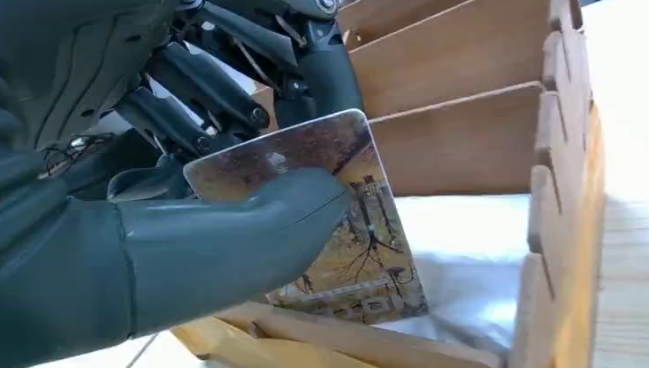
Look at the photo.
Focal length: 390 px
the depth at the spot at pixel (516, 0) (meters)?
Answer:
0.175 m
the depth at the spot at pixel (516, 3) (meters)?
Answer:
0.176 m
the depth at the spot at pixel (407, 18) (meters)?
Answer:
0.227 m
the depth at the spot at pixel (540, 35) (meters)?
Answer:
0.180 m
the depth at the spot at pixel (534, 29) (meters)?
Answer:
0.180 m
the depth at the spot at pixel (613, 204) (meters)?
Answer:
0.199 m
